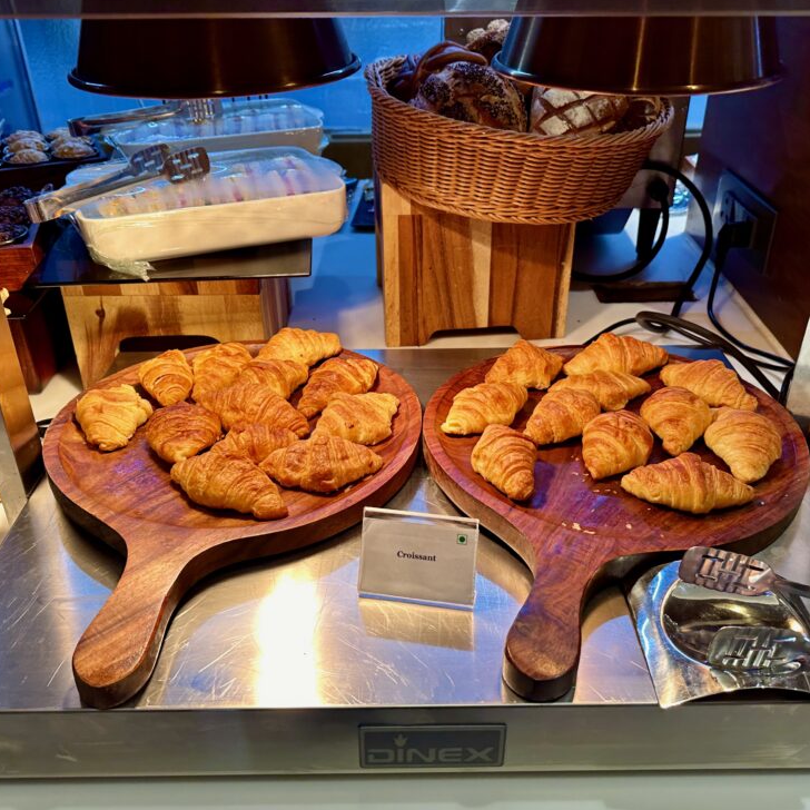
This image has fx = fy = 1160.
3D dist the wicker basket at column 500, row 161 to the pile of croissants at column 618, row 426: 0.356 meters.
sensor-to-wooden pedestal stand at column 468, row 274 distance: 1.583 meters.
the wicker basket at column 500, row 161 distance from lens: 1.344 meters.
